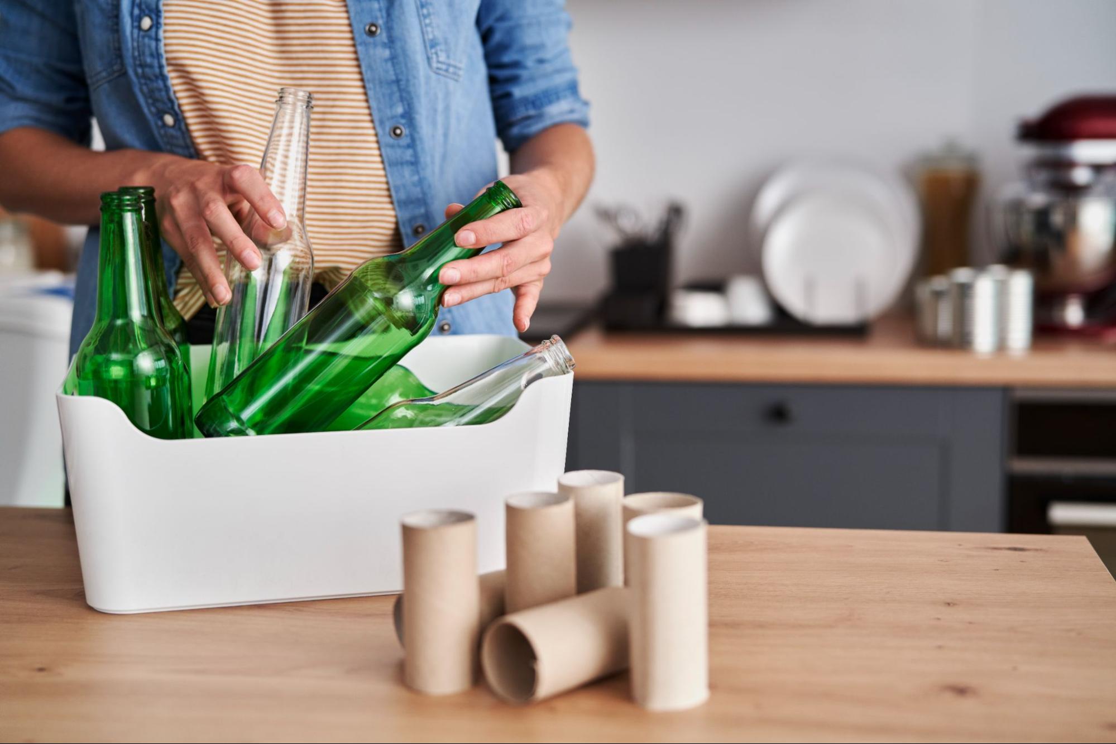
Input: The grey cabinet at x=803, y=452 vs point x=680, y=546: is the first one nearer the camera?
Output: No
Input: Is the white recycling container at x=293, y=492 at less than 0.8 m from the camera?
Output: No
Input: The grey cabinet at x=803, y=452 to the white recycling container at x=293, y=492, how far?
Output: Roughly 1.15 m in a straight line.
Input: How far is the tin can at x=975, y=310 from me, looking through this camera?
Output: About 2.13 m.
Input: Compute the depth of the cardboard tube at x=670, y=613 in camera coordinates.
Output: Around 1.01 m.
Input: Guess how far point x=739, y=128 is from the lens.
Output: It's roughly 2.59 m from the lens.
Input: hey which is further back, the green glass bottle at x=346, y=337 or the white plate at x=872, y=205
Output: The white plate is farther.
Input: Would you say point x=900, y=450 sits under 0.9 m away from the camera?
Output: No
